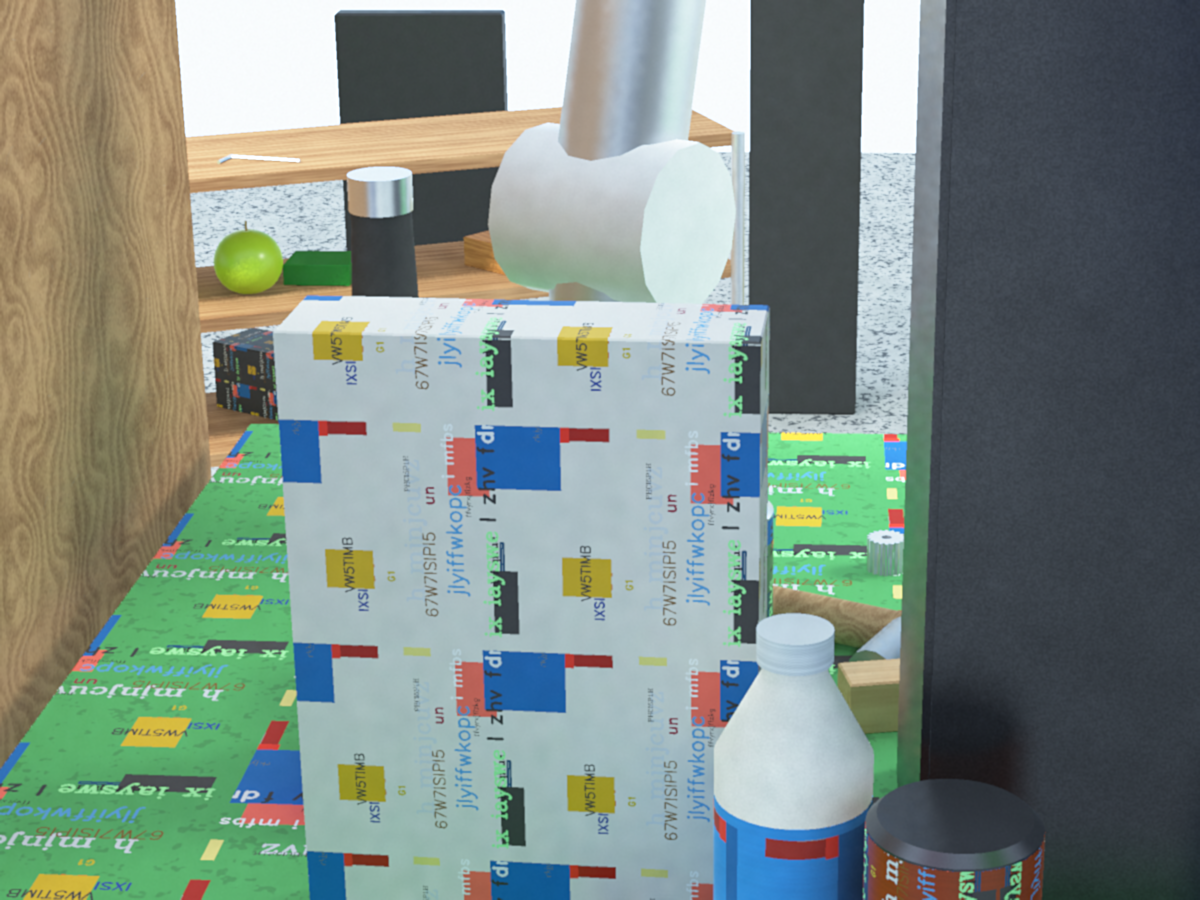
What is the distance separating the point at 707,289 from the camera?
1420mm

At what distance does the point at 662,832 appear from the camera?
975mm

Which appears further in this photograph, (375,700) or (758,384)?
(375,700)

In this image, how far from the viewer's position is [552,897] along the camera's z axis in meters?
0.993

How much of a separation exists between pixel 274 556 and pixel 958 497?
2.173 feet

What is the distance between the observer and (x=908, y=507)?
1065mm

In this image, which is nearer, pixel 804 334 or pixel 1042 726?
pixel 1042 726

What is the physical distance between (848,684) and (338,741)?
1.039ft

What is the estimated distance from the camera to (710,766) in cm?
96.2

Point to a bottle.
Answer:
[792, 776]

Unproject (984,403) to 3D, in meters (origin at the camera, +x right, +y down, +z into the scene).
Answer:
(0.142, -0.017, 0.857)

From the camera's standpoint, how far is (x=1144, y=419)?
2.800 feet

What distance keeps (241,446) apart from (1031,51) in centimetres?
92.5

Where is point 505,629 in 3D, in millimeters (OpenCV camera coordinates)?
(-39, 73, 953)

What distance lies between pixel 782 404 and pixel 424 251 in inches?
52.64

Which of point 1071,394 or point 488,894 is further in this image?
point 488,894

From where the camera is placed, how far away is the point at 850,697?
1.188 m

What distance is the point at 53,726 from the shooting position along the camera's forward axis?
1220 mm
